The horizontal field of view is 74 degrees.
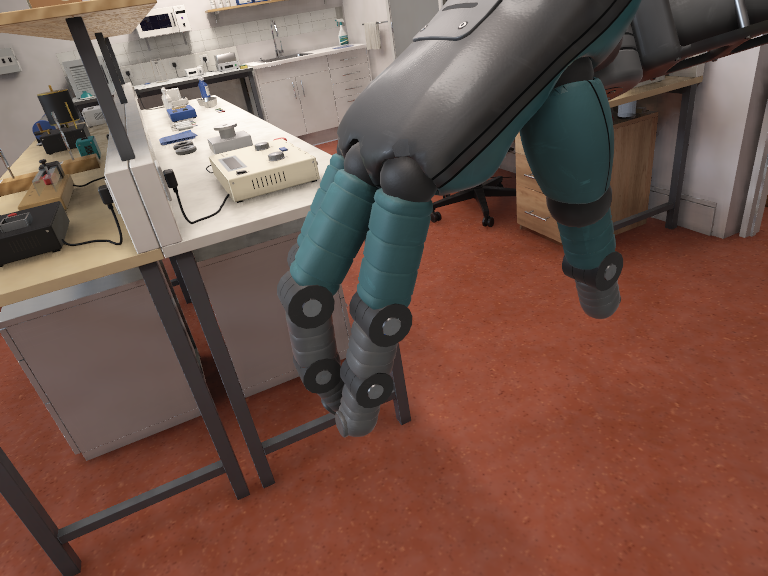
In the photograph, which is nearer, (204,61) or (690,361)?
(690,361)

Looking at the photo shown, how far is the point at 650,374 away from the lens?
5.903 ft

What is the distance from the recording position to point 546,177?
170 millimetres

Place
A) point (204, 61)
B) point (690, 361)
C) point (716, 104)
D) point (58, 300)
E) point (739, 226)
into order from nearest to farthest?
point (58, 300) < point (690, 361) < point (716, 104) < point (739, 226) < point (204, 61)

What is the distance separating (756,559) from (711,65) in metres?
2.091

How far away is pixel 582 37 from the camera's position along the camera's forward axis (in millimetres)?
145

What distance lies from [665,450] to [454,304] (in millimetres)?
1086

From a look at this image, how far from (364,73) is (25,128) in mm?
3404

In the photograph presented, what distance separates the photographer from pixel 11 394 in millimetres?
2275

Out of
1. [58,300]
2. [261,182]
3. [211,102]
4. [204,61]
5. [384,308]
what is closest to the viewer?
[384,308]

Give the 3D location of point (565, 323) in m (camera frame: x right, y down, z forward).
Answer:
(0.756, 0.148, 2.133)

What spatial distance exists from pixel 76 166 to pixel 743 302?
9.017ft

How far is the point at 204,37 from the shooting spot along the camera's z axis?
17.340 ft

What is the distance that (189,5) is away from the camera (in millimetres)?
5130

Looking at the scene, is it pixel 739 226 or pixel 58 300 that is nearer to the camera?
pixel 58 300

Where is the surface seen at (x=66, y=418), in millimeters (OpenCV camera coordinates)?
(-1081, 444, 1743)

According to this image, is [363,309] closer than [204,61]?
Yes

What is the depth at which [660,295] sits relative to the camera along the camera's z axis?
2.209m

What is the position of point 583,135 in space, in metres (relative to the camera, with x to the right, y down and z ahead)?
(0.060, -0.046, 0.154)

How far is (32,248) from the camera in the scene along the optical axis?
1.232m

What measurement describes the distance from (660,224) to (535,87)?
303.9 cm

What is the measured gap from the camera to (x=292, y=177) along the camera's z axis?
1424mm

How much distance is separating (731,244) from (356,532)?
7.391 feet
